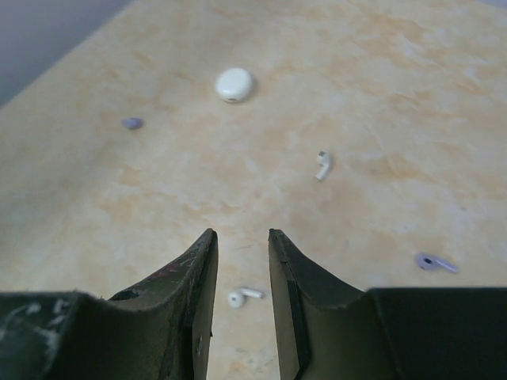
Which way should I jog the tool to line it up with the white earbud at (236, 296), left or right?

With the gripper as reference, the white earbud at (236, 296) sits to the left.

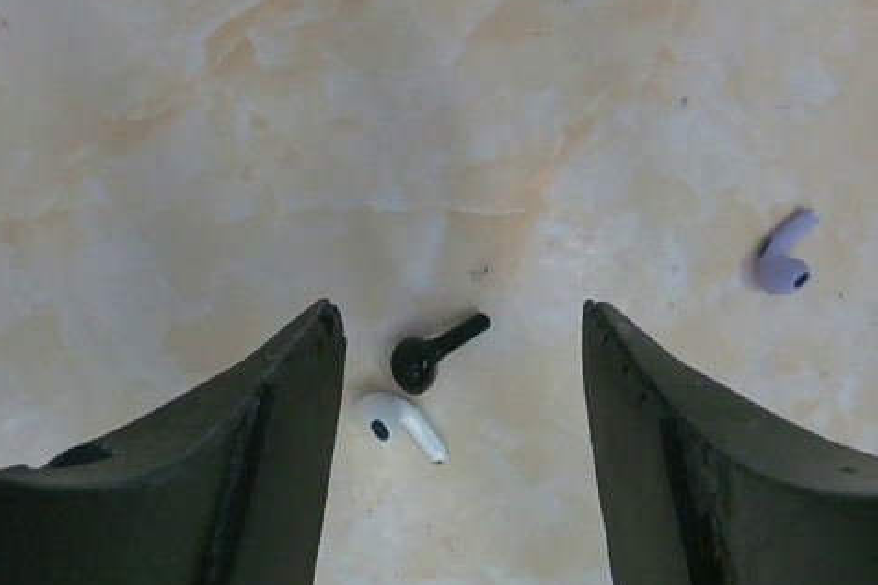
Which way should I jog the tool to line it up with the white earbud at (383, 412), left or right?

With the gripper as reference, the white earbud at (383, 412) sits to the left.

